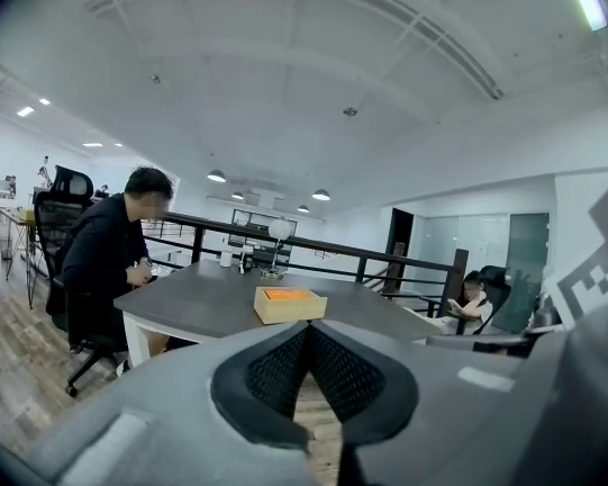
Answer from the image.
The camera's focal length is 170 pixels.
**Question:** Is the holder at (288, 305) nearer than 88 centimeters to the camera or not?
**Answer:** yep

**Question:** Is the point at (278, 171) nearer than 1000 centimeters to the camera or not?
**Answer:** yep

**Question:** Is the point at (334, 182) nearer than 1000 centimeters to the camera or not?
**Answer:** yep

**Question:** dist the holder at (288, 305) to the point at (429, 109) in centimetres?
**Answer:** approx. 365 centimeters

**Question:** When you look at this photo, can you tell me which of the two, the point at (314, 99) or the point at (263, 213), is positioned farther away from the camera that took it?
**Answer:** the point at (263, 213)

